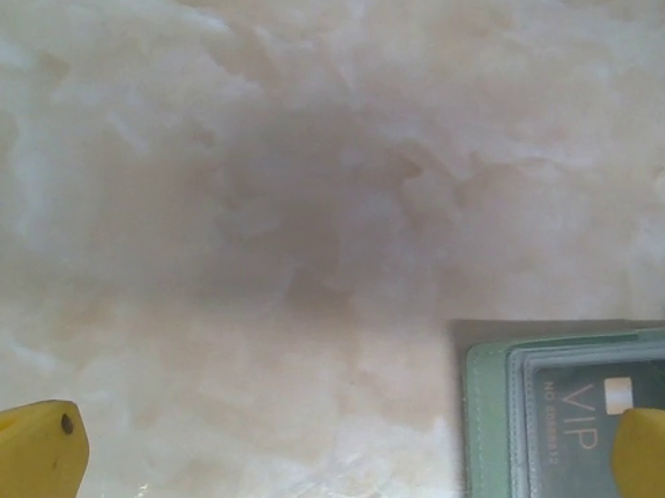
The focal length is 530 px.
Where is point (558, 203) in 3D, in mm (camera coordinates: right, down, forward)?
(75, -15, 174)

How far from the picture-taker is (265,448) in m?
0.171

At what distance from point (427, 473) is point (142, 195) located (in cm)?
12.9

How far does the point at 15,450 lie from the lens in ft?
0.255

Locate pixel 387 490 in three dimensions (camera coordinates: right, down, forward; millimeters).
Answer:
(18, 77, 170)

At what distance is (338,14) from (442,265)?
0.091m

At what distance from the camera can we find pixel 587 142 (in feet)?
0.575

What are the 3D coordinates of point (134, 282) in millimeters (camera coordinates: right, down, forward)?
(-64, 11, 174)

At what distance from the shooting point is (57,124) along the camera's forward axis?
0.176 m

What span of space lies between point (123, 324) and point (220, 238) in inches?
1.64

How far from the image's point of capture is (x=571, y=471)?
0.549 ft

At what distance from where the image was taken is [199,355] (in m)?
0.173

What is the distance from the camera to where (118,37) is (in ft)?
0.581

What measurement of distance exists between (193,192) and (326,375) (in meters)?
0.074

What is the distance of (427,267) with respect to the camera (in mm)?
174

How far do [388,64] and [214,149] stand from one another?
2.54 inches

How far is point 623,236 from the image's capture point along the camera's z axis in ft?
0.570

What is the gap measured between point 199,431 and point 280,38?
5.17 inches
